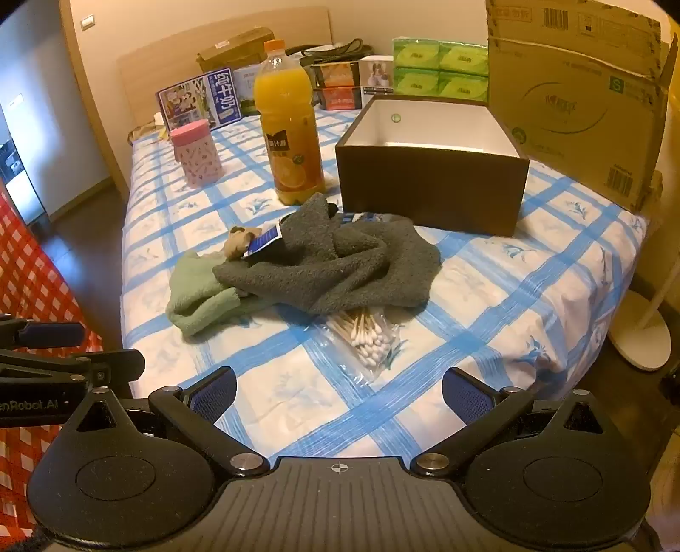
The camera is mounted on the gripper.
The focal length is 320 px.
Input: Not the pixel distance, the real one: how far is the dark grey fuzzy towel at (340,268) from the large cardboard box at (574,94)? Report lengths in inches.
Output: 22.7 inches
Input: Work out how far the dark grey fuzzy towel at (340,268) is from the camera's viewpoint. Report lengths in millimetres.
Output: 299 millimetres
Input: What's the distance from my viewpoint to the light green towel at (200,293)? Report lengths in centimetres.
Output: 31.3 centimetres
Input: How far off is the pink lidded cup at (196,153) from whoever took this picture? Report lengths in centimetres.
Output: 56.8 centimetres
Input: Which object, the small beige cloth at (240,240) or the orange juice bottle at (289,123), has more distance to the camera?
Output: the orange juice bottle
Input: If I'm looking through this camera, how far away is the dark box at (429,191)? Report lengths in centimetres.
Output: 37.8 centimetres
